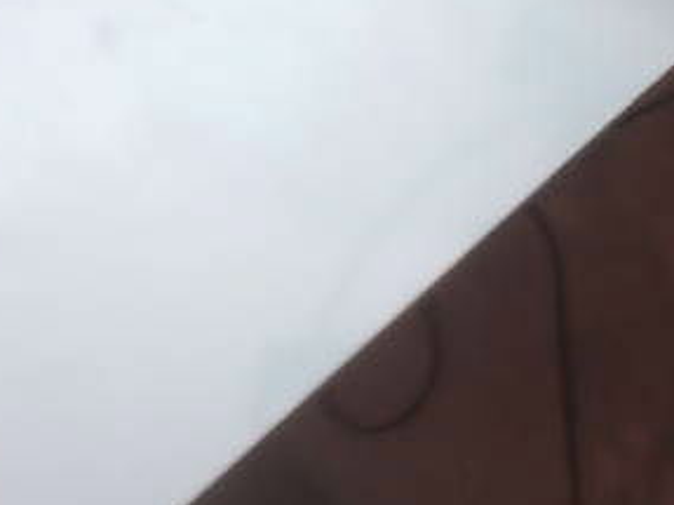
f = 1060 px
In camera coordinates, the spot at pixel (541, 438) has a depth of 44.1 inches.
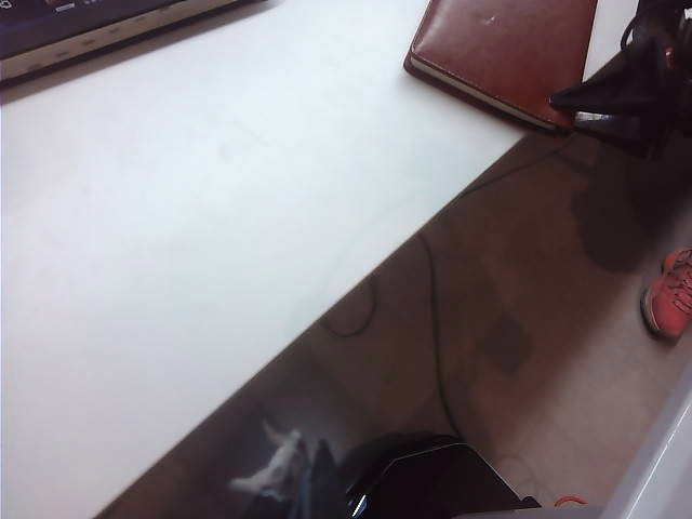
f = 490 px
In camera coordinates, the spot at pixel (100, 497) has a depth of 9.5 inches.
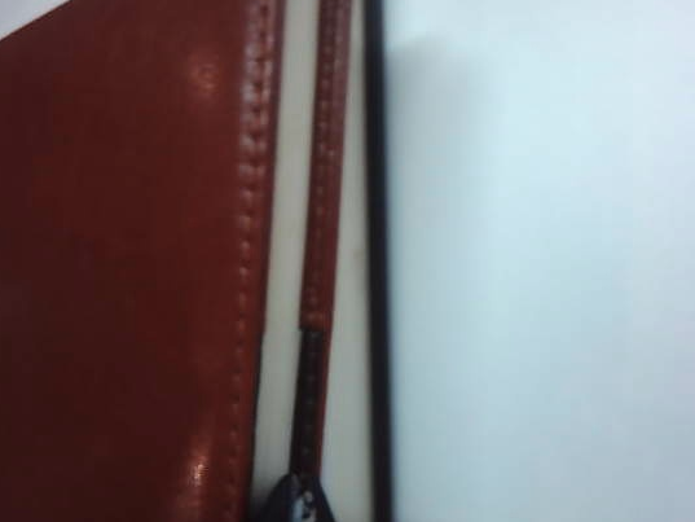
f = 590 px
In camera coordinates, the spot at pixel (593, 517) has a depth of 4.1 inches.
